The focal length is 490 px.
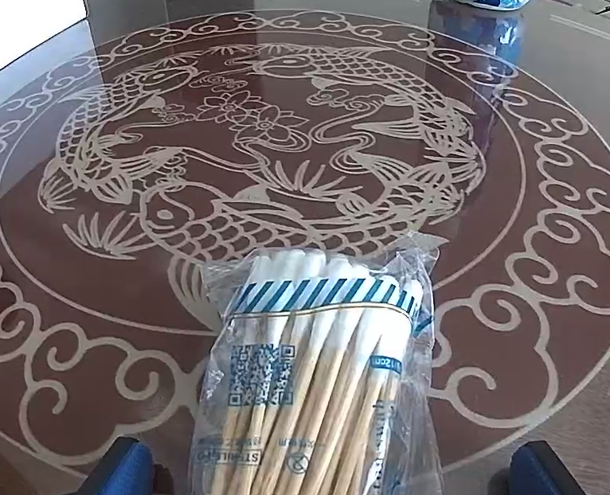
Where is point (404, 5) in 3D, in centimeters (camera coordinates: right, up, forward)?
(7.6, 19.5, 35.2)

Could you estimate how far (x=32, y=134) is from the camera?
237 millimetres

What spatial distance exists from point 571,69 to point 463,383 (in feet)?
0.85

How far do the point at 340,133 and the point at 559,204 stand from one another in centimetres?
9.9

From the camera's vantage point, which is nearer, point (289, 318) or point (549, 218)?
point (289, 318)

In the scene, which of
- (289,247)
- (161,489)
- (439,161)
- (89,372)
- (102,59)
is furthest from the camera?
(102,59)

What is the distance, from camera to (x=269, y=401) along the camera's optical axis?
0.330ft

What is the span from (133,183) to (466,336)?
0.14m

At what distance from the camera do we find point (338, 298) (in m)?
0.12

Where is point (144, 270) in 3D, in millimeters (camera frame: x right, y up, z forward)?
(-55, -7, 161)

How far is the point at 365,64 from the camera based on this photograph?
0.27m

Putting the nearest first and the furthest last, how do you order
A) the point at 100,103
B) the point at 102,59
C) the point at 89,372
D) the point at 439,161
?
the point at 89,372
the point at 439,161
the point at 100,103
the point at 102,59

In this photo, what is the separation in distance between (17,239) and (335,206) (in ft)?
0.42

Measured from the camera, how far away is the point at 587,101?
0.25 meters

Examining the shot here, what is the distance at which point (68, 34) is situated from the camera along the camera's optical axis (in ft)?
1.18

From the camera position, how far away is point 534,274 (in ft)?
0.51

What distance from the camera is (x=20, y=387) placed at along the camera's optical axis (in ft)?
0.43

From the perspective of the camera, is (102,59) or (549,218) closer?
(549,218)

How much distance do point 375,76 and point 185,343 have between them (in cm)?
18.5

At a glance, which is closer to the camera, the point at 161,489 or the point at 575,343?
the point at 161,489

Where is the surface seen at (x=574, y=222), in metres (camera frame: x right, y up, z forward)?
(0.106, 0.013, 0.173)

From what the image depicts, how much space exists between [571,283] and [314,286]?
96 millimetres

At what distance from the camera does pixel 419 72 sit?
0.26 meters
